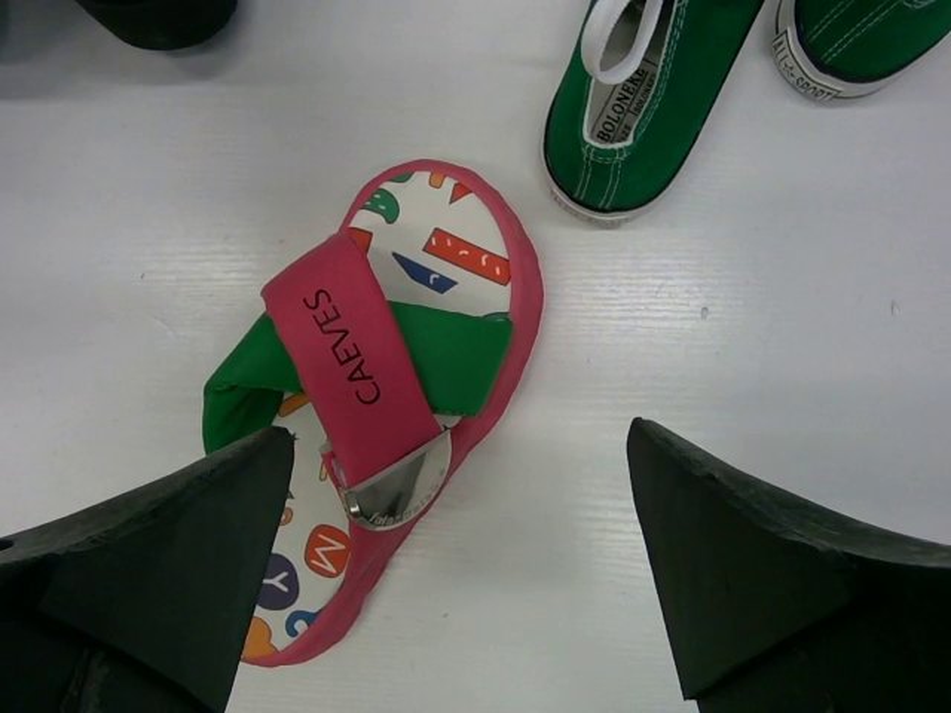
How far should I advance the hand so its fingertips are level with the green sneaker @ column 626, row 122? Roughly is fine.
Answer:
0.13 m
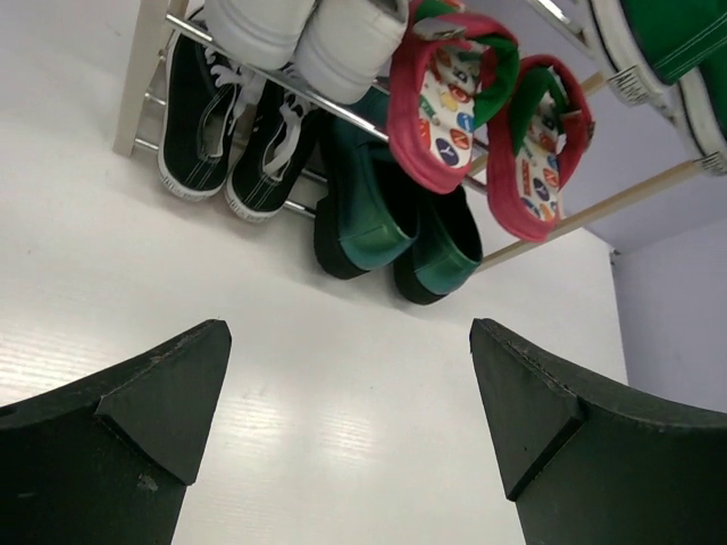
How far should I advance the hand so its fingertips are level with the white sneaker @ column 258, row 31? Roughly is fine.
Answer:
0.25 m
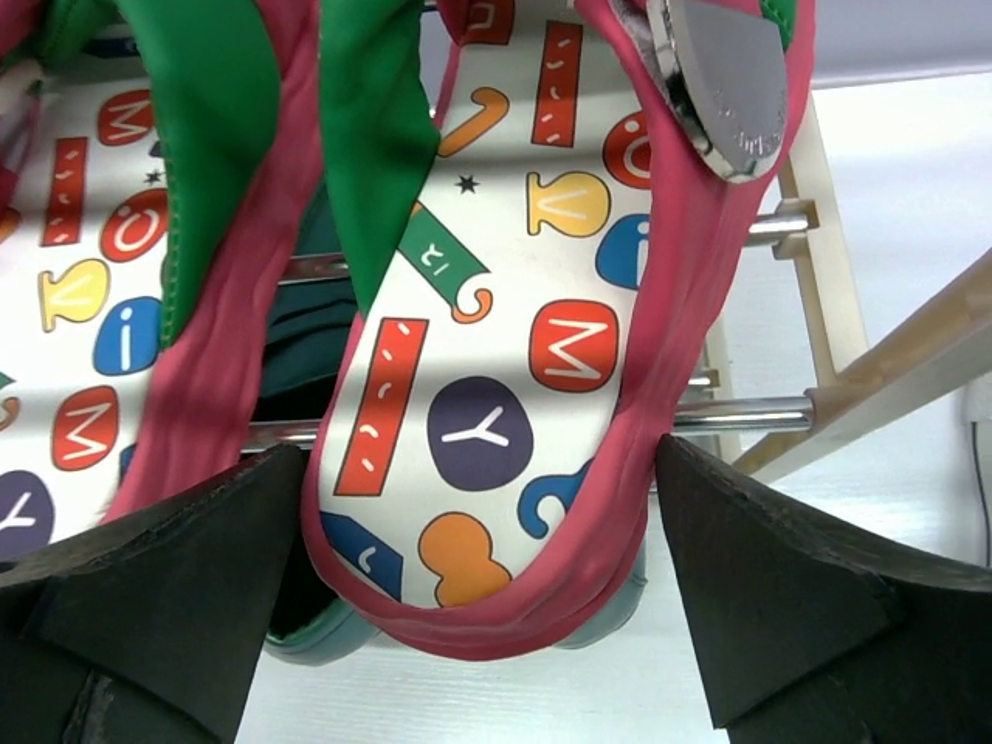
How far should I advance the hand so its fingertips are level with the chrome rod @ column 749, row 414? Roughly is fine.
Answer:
0.02 m
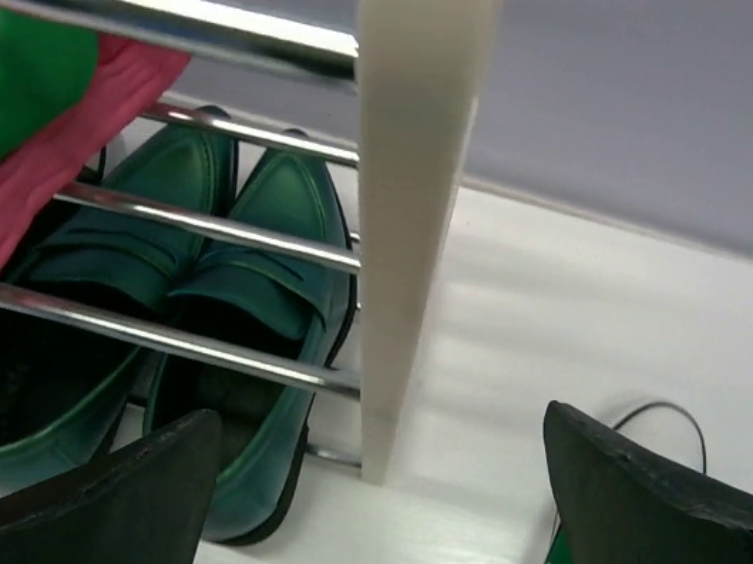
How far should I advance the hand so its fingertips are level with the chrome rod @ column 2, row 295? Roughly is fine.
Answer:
0.08 m
